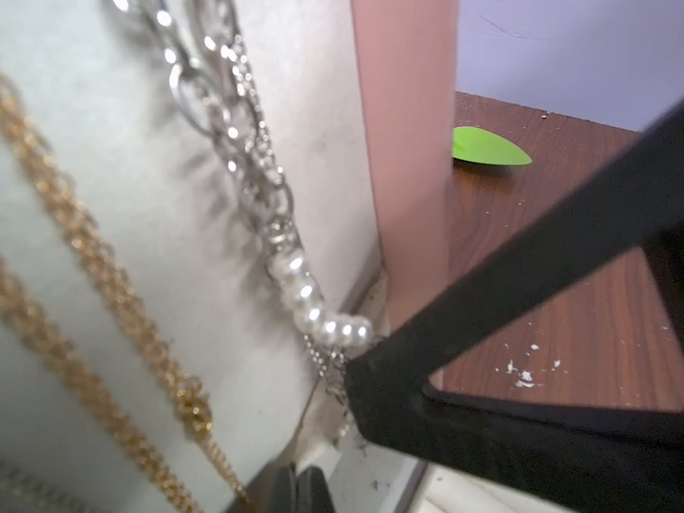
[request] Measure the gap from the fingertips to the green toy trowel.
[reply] roughly 38.1 centimetres
